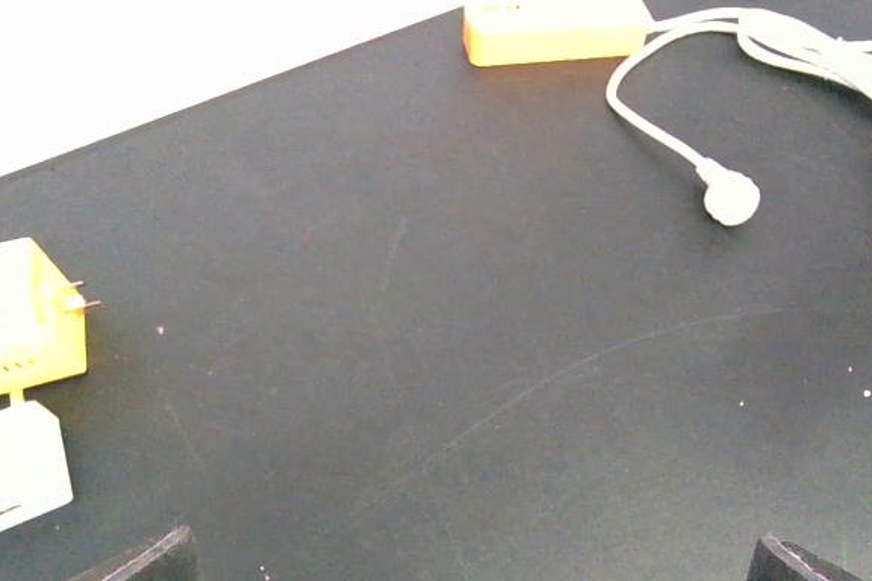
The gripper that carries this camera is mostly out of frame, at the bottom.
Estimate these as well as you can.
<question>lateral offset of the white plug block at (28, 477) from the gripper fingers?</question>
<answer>left 8.6 in</answer>
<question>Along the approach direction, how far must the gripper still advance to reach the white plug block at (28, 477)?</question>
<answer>roughly 6.3 in</answer>
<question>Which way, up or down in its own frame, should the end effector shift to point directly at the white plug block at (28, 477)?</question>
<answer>down</answer>
